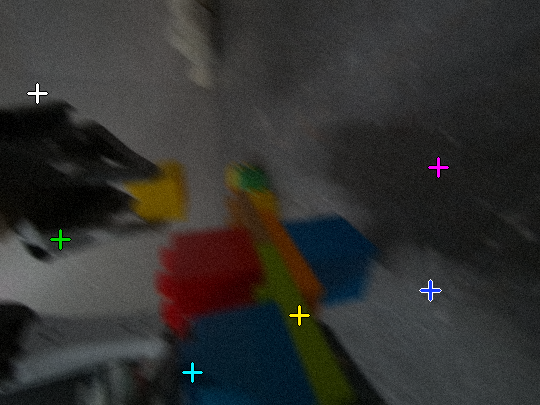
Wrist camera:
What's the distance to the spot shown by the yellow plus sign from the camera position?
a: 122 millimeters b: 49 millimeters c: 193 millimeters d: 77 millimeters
d
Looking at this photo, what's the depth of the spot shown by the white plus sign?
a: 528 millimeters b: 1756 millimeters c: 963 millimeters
a
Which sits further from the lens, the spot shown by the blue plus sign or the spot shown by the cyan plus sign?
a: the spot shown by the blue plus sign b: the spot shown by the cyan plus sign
a
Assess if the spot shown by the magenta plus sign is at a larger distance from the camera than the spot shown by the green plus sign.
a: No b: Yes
a
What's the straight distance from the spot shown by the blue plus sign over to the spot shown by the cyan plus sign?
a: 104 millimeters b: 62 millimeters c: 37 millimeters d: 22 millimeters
a
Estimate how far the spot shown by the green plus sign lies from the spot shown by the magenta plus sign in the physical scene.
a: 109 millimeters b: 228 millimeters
b
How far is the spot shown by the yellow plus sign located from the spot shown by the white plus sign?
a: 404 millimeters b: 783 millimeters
b
